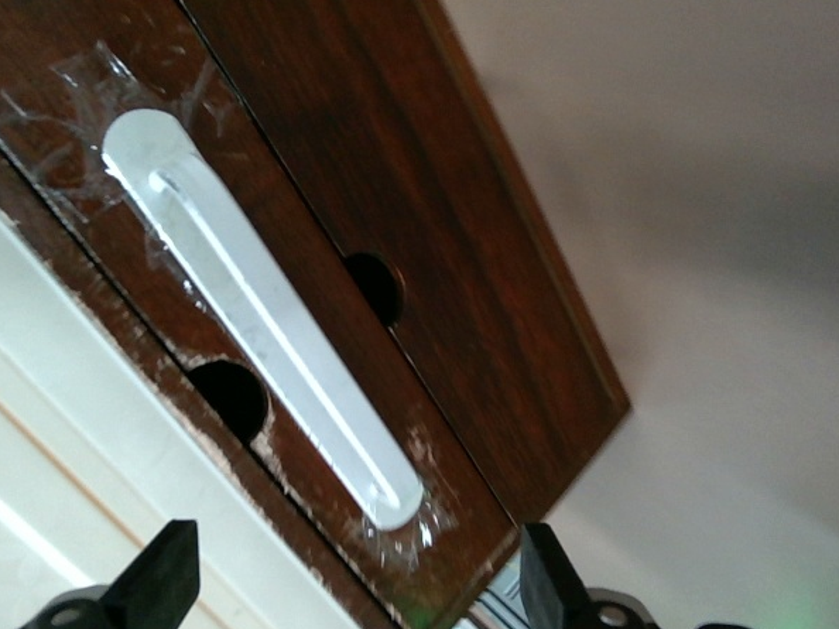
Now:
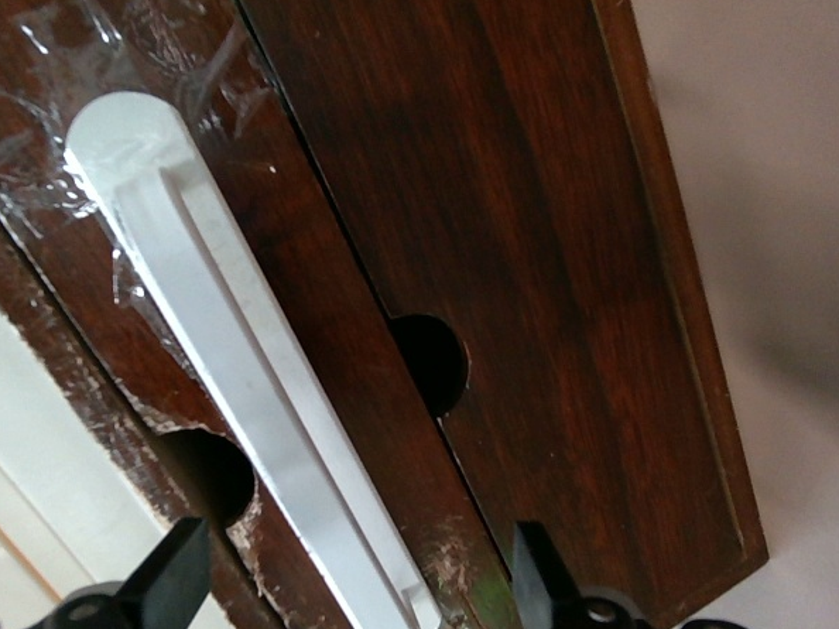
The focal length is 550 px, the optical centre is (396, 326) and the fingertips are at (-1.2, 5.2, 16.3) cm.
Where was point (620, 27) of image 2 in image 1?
[452, 46]
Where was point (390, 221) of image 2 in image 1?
[332, 187]
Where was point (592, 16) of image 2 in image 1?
[434, 40]
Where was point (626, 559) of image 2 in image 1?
[539, 419]
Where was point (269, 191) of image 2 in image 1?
[246, 173]
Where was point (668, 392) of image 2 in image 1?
[538, 291]
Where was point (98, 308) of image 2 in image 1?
[135, 272]
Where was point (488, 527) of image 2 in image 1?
[441, 411]
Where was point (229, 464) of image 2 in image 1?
[246, 385]
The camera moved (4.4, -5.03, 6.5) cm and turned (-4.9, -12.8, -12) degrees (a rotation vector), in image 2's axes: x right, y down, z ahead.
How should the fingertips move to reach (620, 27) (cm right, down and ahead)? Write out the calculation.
In image 1: (452, 46)
Lens distortion: small
Without the rotation = (452, 46) rotated by (4.9, 12.8, 12) degrees = (657, -3)
Disparity in x = 657 - 620 = 37 px
Pixels from centre = 657 - 396 = 261 px
Depth = (focal length * move right - pixels from centre * move ahead) / disparity = (550 * 4.4 - 261 * 6.5) / 37 = (2420 - 1696.5) / 37 = 723.5 / 37 = 19.6 cm
Right of the camera = (x - centre x) * depth / focal length = (620 - 396) * 19.6 / 550 = 8.0 cm
Down from the camera = (y - centre y) * depth / focal length = (27 - 326) * 19.6 / 550 = -10.7 cm
Offset = (right, down, depth) - fingertips = (8.0, -10.7, 19.6) - (-1.2, 5.2, 16.3) = (9.2, -15.9, 3.3) cm
Would closing now pinch that exact spot? no
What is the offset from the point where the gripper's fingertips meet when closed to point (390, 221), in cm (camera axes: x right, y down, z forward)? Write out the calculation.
In image 1: (332, 187)
Lens distortion: small
Without the rotation = (332, 187) rotated by (4.9, 12.8, 12) degrees = (491, 137)
Disparity in x = 491 - 390 = 101 px
Pixels from centre = 491 - 396 = 95 px
Depth = (focal length * move right - pixels from centre * move ahead) / disparity = (550 * 4.4 - 95 * 6.5) / 101 = (2420 - 617.5) / 101 = 1802.5 / 101 = 17.8 cm
Right of the camera = (x - centre x) * depth / focal length = (390 - 396) * 17.8 / 550 = -0.2 cm
Down from the camera = (y - centre y) * depth / focal length = (221 - 326) * 17.8 / 550 = -3.4 cm
Offset = (right, down, depth) - fingertips = (-0.2, -3.4, 17.8) - (-1.2, 5.2, 16.3) = (1.0, -8.6, 1.5) cm
Would closing now pinch that exact spot? no
